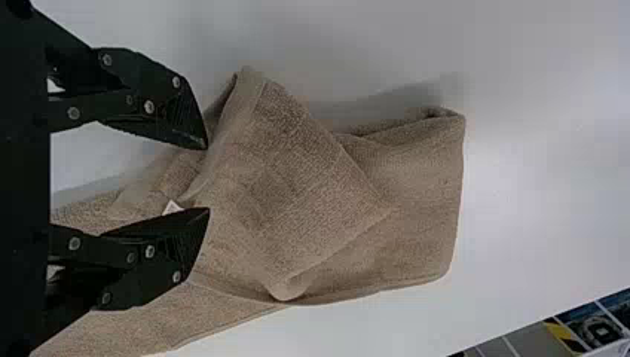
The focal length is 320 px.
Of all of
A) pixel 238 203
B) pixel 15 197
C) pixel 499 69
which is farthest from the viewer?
pixel 499 69

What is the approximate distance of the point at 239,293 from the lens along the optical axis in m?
0.270

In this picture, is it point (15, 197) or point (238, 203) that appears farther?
point (238, 203)

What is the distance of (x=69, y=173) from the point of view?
0.700ft

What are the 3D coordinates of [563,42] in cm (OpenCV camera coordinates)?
(19.6, -10.8, 25.7)

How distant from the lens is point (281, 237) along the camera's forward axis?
0.226 m

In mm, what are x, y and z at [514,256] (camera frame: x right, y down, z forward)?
(234, 95, 384)

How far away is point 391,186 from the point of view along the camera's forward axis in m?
0.249

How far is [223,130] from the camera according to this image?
0.195 m

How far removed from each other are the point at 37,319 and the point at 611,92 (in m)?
0.422

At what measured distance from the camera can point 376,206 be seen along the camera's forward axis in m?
0.213

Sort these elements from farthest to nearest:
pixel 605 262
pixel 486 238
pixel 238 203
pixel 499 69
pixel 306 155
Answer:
1. pixel 605 262
2. pixel 486 238
3. pixel 499 69
4. pixel 238 203
5. pixel 306 155

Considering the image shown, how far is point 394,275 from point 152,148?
0.230 metres

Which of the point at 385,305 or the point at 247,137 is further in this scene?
the point at 385,305

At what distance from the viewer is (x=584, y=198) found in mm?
362

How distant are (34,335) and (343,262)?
22.3 cm

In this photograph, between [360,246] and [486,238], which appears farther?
[486,238]

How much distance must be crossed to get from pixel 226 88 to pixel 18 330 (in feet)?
0.529

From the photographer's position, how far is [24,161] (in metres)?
0.090

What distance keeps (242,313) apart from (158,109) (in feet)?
0.723

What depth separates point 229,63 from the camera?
0.205 metres

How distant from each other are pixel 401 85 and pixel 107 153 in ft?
0.694

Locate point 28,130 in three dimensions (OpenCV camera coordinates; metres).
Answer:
(-0.082, -0.013, 0.090)
